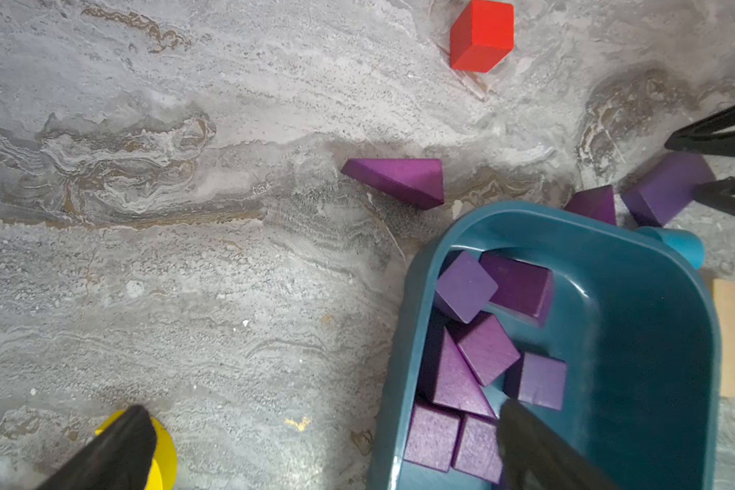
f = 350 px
Query: distance left right from fingers to the small purple brick located at (659, 195)?
a) 0.23m to the left b) 0.23m to the right
Result: b) 0.23m to the right
Query: Work out how far the small purple brick located at (659, 195) is from the camera's viewpoint.
a) 0.12m b) 0.24m
Result: b) 0.24m
Query: How much reach is still needed along the approach axis to get level with the teal storage bin located at (631, 328)?
a) 0.10m b) 0.02m c) 0.05m
Result: a) 0.10m
Query: State the lateral offset of the teal storage bin located at (631, 328) with respect to the gripper tips.
a) 0.19m to the right b) 0.19m to the left
Result: a) 0.19m to the right
